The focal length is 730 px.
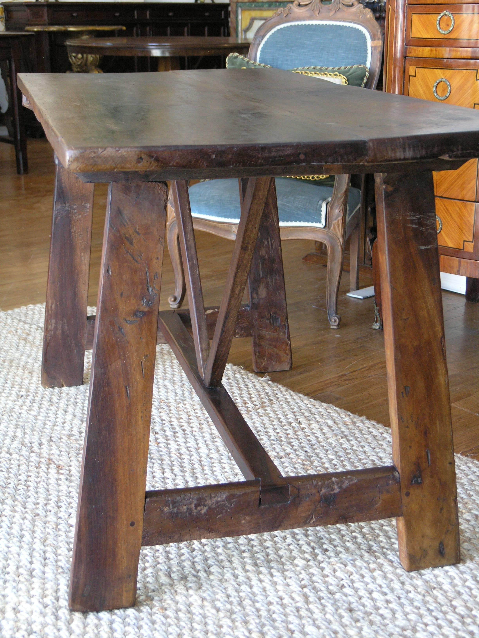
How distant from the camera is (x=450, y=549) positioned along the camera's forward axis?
106cm

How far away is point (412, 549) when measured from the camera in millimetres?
1047

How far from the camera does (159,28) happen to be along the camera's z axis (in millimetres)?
6867

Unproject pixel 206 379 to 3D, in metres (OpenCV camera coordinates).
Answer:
(-0.06, 0.12, 1.39)

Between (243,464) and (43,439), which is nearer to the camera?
(243,464)

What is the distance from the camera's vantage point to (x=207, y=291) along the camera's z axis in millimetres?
2387

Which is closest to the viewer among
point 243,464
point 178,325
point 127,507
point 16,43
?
point 127,507

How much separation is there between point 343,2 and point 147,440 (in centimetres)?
176

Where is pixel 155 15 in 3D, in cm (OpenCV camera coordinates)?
(-79, -284, 680)

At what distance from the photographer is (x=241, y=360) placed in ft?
6.20

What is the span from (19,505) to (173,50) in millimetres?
2757

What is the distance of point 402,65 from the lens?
2.15 m

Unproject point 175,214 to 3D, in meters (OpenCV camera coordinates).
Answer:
(-0.16, -0.27, 1.86)

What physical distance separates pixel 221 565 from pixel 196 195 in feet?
4.14

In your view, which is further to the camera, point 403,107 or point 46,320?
point 46,320

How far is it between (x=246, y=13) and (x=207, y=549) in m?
5.29

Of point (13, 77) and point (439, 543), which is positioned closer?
point (439, 543)

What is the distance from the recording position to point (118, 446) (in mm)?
927

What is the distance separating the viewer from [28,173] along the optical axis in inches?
183

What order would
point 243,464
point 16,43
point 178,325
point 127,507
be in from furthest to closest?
point 16,43 > point 178,325 > point 243,464 > point 127,507

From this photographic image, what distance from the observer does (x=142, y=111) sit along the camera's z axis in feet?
3.26

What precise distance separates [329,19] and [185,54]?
140cm

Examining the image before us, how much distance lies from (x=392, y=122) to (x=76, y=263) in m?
0.89
